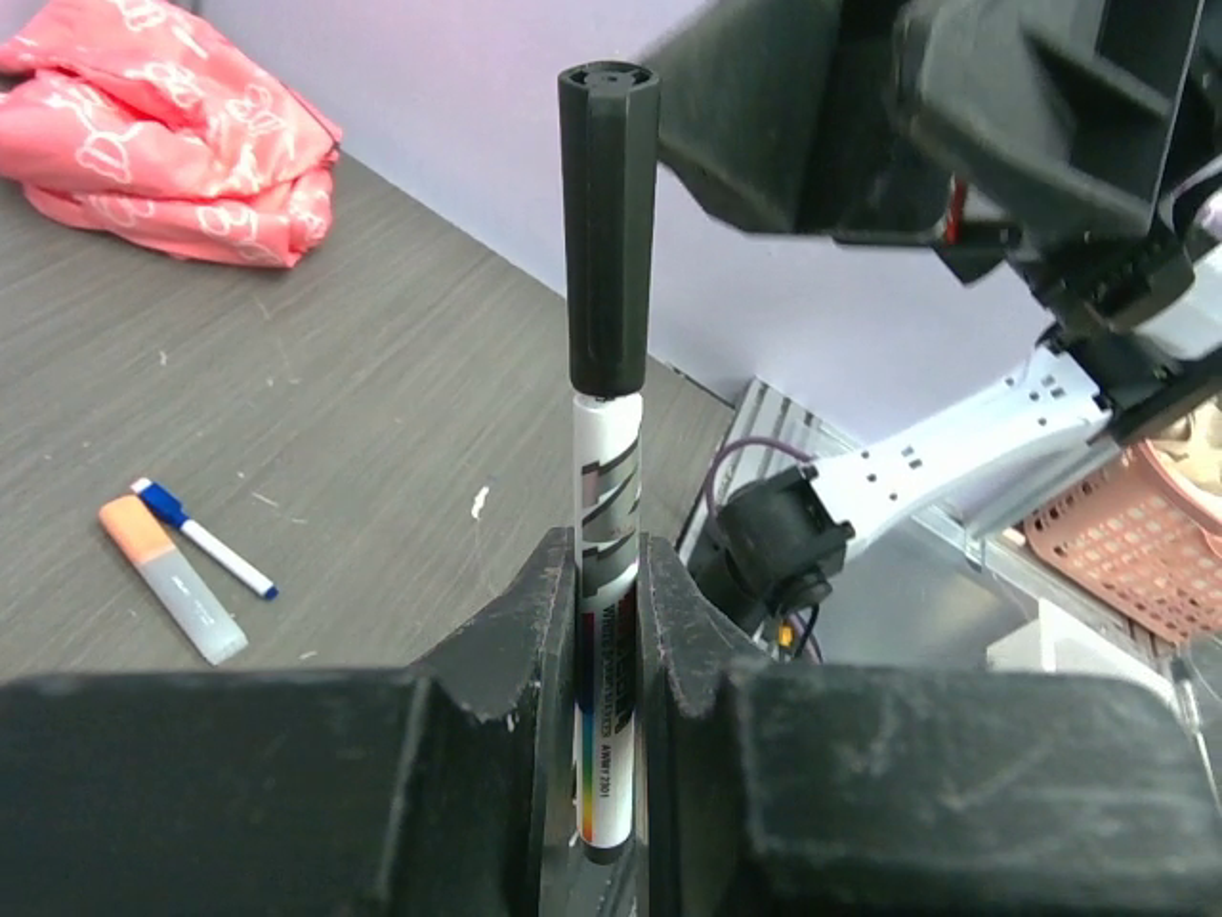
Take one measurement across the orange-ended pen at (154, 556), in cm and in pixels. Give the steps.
Physical size ≈ 11.7 cm
Opposite edges: (112, 501), (231, 656)
Size in the image = √((231 - 112)² + (656 - 501)²) = 195 px
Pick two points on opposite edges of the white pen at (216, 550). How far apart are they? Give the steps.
Physical size ≈ 11.0 cm
Opposite edges: (137, 481), (271, 598)
Size in the image = √((271 - 137)² + (598 - 481)²) = 178 px
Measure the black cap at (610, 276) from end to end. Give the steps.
Physical size ≈ 4.2 cm
Opposite edges: (610, 63), (610, 396)
Size in the image = 396 - 63 = 333 px
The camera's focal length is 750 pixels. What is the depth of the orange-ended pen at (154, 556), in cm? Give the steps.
Distance = focal length × physical size / size in the image = 750 × 11.7 / 195 = 45.0 cm
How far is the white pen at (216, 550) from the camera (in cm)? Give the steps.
Distance = focal length × physical size / size in the image = 750 × 11.0 / 178 = 46.3 cm
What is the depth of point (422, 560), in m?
0.522
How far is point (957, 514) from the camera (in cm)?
83.4
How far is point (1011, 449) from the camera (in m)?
0.477
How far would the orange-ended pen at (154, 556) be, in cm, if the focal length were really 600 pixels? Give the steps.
Distance = focal length × physical size / size in the image = 600 × 11.7 / 195 = 36.0 cm
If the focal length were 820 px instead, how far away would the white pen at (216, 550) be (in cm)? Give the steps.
Distance = focal length × physical size / size in the image = 820 × 11.0 / 178 = 50.7 cm
